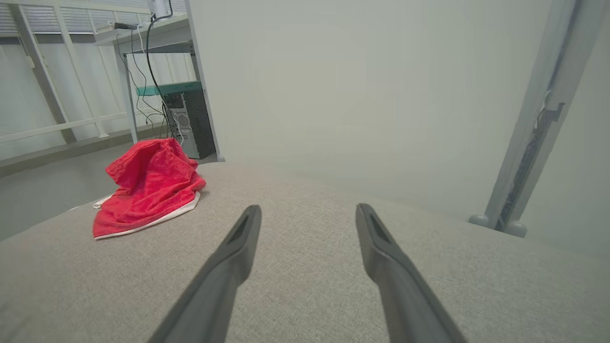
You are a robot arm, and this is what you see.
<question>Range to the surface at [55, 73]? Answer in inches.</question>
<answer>Around 54.7 inches.</answer>
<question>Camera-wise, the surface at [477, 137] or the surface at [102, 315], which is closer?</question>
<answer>The surface at [102, 315] is closest.</answer>
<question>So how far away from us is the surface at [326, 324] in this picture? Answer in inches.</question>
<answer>The camera is 7.4 inches from the surface at [326, 324].</answer>
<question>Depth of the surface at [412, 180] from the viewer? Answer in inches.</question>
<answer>Roughly 23.6 inches.</answer>
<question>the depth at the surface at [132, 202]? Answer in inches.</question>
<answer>Estimated at 14.0 inches.</answer>
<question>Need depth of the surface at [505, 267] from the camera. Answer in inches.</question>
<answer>Somewhere near 9.4 inches.</answer>
